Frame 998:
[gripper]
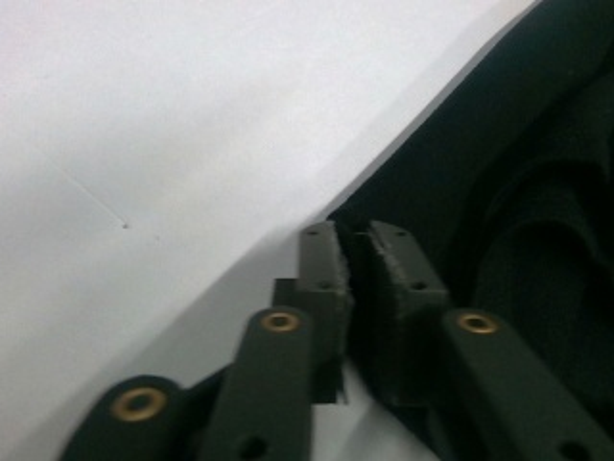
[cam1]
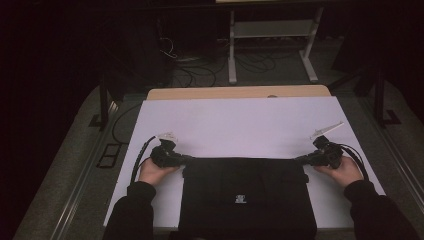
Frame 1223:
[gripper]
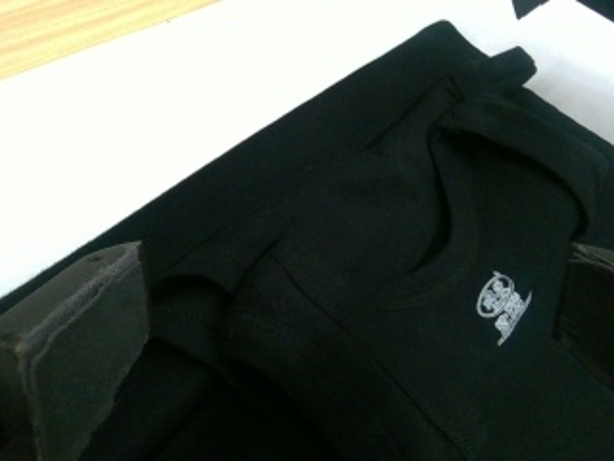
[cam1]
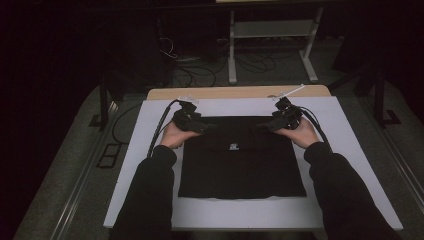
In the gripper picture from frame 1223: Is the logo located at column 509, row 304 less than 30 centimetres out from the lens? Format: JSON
{"answer": true}
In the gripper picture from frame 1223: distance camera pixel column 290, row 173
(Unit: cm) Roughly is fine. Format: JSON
{"answer_cm": 21}
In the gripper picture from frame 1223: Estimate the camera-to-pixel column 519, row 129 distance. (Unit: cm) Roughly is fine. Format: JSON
{"answer_cm": 22}
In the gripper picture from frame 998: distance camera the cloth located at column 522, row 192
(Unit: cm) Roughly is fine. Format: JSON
{"answer_cm": 12}
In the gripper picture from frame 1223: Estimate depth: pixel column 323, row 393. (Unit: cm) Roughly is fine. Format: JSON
{"answer_cm": 13}
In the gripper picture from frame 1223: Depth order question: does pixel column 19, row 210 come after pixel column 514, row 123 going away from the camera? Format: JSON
{"answer": false}
